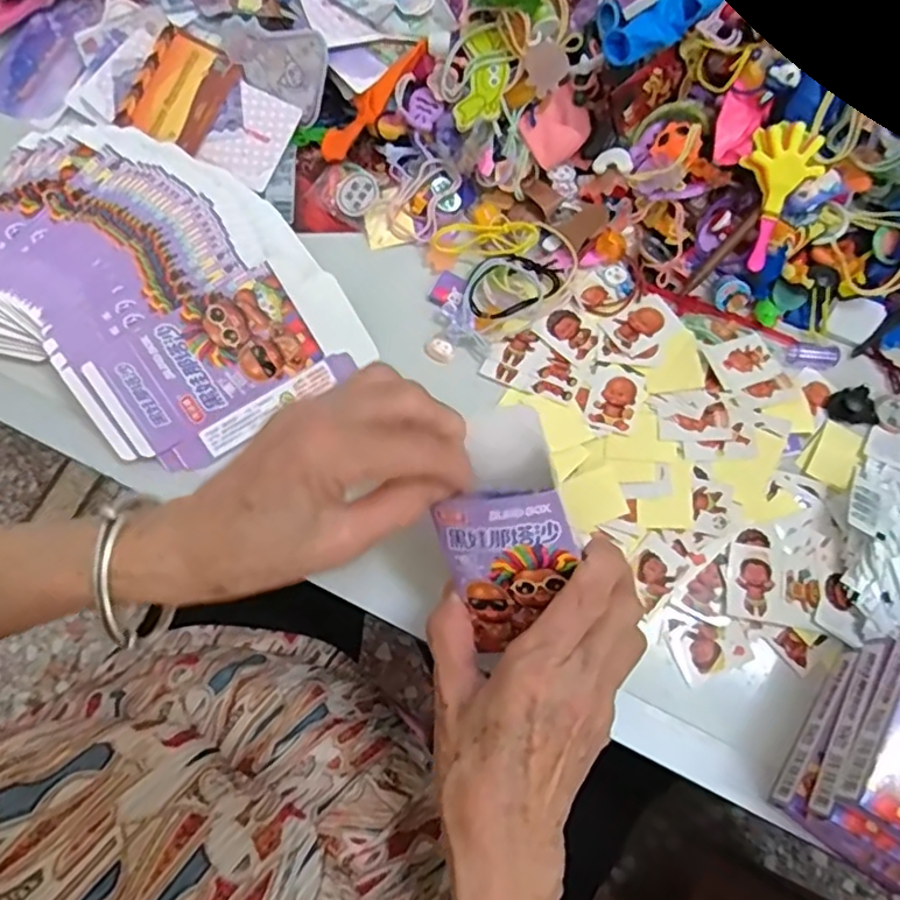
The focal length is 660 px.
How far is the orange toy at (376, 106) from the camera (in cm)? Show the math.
Edges: (424, 40), (323, 158)
True size ≈ 10.1 cm
Size in the image = √((424 - 323)² + (158 - 40)²) = 155 px
Depth = focal length · true size / size in the image = 660 · 10.1 / 155 = 43.0 cm
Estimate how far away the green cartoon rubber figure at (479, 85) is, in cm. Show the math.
Edges: (485, 26), (469, 129)
True size ≈ 6.5 cm
Size in the image = √((485 - 469)² + (129 - 26)²) = 104 px
Depth = focal length · true size / size in the image = 660 · 6.5 / 104 = 41.2 cm
